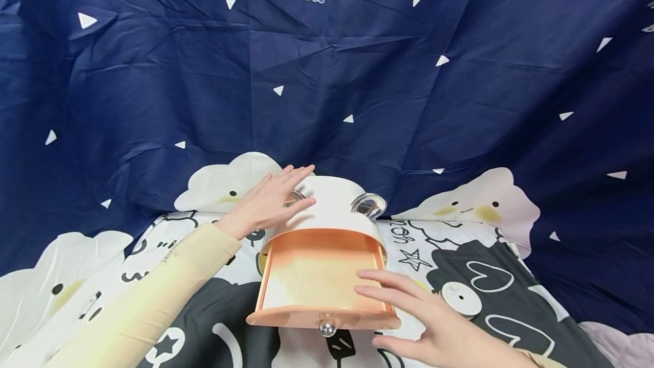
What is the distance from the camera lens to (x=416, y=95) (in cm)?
53.0

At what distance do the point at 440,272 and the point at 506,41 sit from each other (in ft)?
1.860

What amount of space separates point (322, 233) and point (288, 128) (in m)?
0.273

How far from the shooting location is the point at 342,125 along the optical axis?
1.894ft

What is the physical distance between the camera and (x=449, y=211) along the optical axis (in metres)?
0.750

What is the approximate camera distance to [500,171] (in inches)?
26.06

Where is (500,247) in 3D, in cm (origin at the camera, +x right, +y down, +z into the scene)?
(50.8, 20.0, 69.0)

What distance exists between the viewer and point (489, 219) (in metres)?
0.757

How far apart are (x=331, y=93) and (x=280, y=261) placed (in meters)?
0.381

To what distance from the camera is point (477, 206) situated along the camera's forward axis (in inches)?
29.48

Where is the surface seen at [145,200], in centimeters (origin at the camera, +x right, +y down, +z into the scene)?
(-47.0, 5.1, 65.4)

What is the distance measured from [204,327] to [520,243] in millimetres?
788

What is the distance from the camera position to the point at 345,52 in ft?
1.517

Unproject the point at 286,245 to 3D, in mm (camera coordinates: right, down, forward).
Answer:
(-62, 123, 435)

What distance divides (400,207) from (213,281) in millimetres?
519

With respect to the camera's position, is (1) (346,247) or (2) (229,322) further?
(2) (229,322)

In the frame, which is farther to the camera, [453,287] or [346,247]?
[453,287]

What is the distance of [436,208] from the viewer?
736 mm

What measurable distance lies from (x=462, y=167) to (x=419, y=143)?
0.390 ft

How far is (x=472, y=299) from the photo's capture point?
20.98 inches

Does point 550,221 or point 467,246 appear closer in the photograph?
point 550,221

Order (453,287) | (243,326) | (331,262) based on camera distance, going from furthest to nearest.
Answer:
(453,287) → (243,326) → (331,262)

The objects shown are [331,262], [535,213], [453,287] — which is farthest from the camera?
[535,213]
